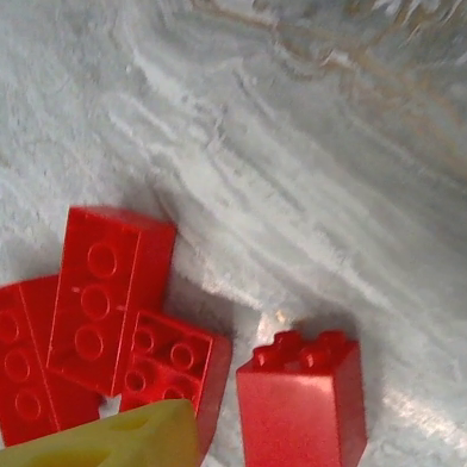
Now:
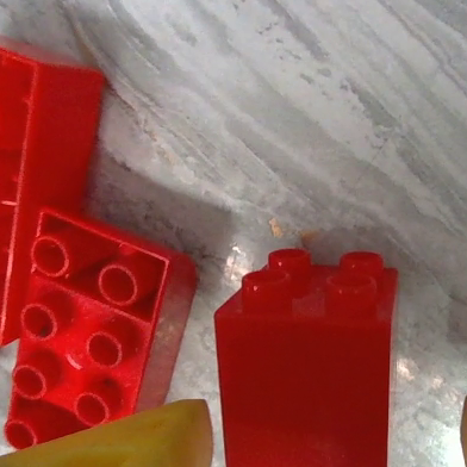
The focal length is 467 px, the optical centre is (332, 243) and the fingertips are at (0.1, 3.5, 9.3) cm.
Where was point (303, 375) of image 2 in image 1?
[288, 409]
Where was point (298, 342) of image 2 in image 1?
[283, 388]
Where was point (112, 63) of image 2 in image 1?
[179, 219]
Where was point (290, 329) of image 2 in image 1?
[278, 380]
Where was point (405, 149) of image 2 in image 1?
[356, 264]
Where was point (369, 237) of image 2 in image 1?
[339, 320]
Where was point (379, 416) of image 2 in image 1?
[334, 434]
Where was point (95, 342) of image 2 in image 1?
[168, 394]
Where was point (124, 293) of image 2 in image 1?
[185, 362]
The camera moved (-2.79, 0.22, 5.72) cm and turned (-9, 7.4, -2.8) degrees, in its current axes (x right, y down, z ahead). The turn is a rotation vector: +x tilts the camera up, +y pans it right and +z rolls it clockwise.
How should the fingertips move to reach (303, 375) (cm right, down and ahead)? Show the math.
In image 1: (288, 409)
Lens distortion: small
Without the rotation = (288, 409) rotated by (9, -7.4, 2.8) degrees = (223, 329)
Shift in x = 223 - 303 = -80 px
Pixels from centre = 223 - 332 = -109 px
Depth = (focal length · move right - pixels from centre · move ahead) / shift = (467 · (-2.79) - (-109) · 5.72) / (-80) = (-1302.93 - (-623.48)) / (-80) = -679.45 / (-80) = 8.5 cm
Right of the camera = (x - centre x) · depth / focal length = (303 - 332) · 8.5 / 467 = -0.5 cm
Down from the camera = (y - centre y) · depth / focal length = (375 - 243) · 8.5 / 467 = 2.4 cm
From the fingertips = (right, down, depth) - fingertips = (-0.5, 2.4, 8.5) - (0.1, 3.5, 9.3) = (-0.6, -1.1, -0.8) cm
Between the fingers? maybe
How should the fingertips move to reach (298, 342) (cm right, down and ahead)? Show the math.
In image 1: (283, 388)
Lens distortion: small
Without the rotation = (283, 388) rotated by (9, -7.4, 2.8) degrees = (218, 309)
Shift in x = 218 - 298 = -80 px
Pixels from centre = 218 - 332 = -114 px
Depth = (focal length · move right - pixels from centre · move ahead) / shift = (467 · (-2.79) - (-114) · 5.72) / (-80) = (-1302.93 - (-652.08)) / (-80) = -650.85 / (-80) = 8.1 cm
Right of the camera = (x - centre x) · depth / focal length = (298 - 332) · 8.1 / 467 = -0.6 cm
Down from the camera = (y - centre y) · depth / focal length = (342 - 243) · 8.1 / 467 = 1.7 cm
From the fingertips = (right, down, depth) - fingertips = (-0.6, 1.7, 8.1) - (0.1, 3.5, 9.3) = (-0.7, -1.8, -1.2) cm
Between the fingers? no
